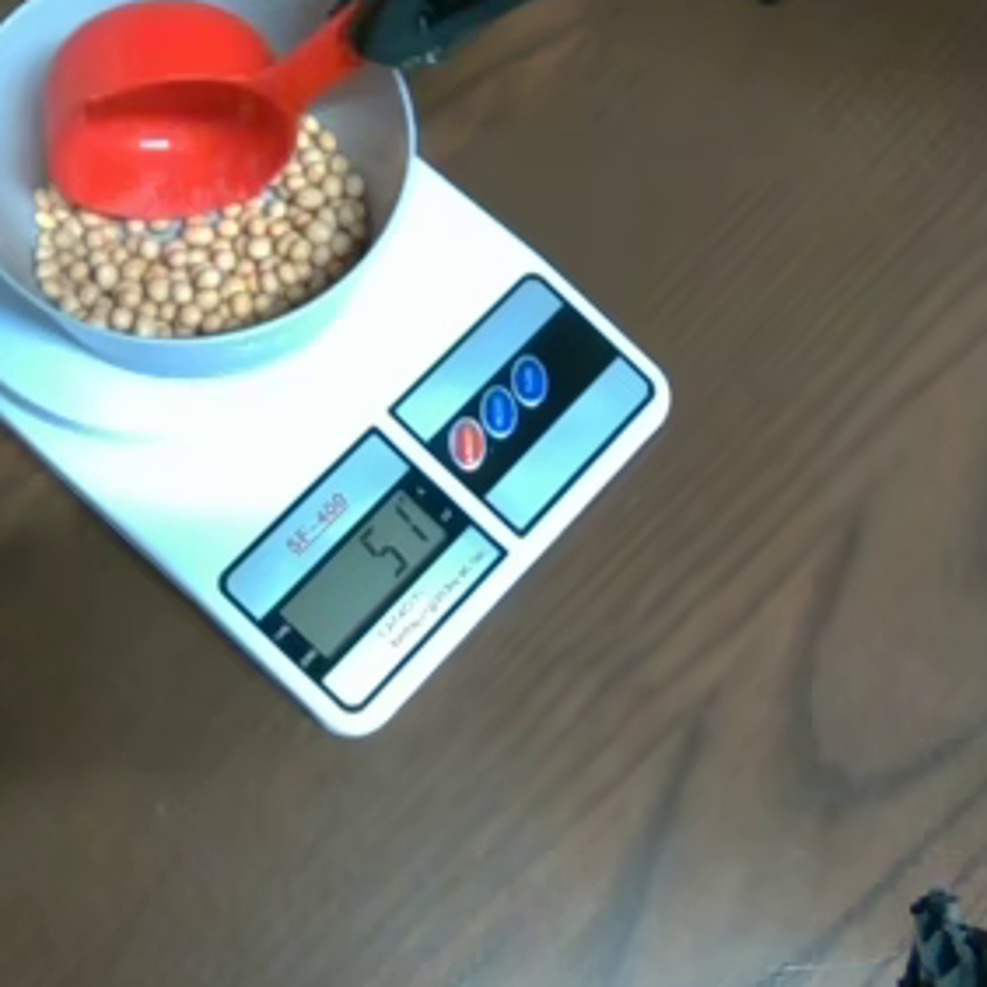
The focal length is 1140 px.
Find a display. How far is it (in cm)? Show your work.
Pixel: (383, 554)
Opposite edges: (301, 636), (424, 513)
Apparent span = √((424 − 301)² + (636 − 513)²) = 174 px
Physical span ≈ 5.2 cm
Depth = focal length × physical span ÷ apparent span = 1140 × 5.2 ÷ 174 = 34.1 cm
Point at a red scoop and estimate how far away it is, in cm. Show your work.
Pixel: (173, 106)
Opposite edges: (50, 110), (306, 110)
Apparent span = 306 − 50 = 256 px
Physical span ≈ 6.3 cm
Depth = focal length × physical span ÷ apparent span = 1140 × 6.3 ÷ 256 = 28.1 cm
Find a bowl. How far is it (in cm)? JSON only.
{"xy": [8, 75], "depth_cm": 30.7}
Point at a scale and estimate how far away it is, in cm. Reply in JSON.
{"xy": [344, 484], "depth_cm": 33.7}
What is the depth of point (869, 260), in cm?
39.4
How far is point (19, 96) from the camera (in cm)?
31.1
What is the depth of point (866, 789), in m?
0.342
